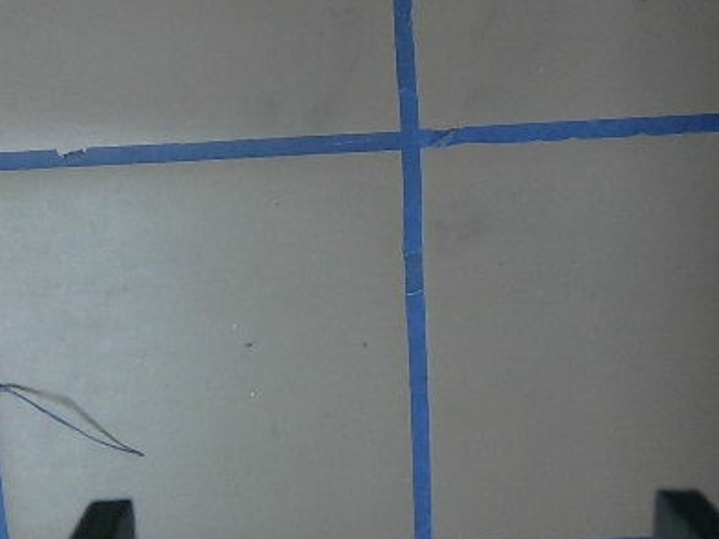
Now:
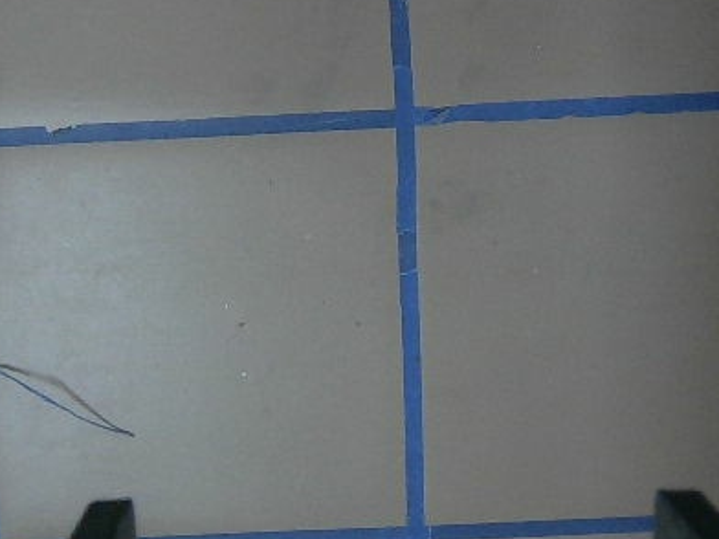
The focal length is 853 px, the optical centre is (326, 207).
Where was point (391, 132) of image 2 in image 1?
[397, 155]
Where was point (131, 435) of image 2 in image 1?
[140, 455]
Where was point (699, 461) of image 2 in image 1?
[707, 481]
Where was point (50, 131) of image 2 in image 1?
[61, 154]
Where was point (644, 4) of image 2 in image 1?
[648, 27]
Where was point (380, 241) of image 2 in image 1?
[387, 262]
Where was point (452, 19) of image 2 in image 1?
[456, 42]
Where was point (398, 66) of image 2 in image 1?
[404, 90]
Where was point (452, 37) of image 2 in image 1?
[456, 60]
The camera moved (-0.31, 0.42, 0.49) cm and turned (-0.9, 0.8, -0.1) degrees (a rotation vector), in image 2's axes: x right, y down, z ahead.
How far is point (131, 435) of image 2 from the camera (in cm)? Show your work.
In image 1: (140, 455)
Lens distortion: small
Without the rotation = (140, 455) rotated by (0.9, -0.8, 0.1) degrees = (128, 441)
Shift in y = 441 - 435 = 6 px, too small to triangulate
Depth ≈ 48.3 cm
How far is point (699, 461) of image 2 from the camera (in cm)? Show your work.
In image 1: (707, 481)
Lens distortion: small
Without the rotation = (707, 481) rotated by (0.9, -0.8, 0.1) degrees = (691, 465)
Shift in x = 691 - 699 = -8 px, too small to triangulate
Depth ≈ 48.5 cm
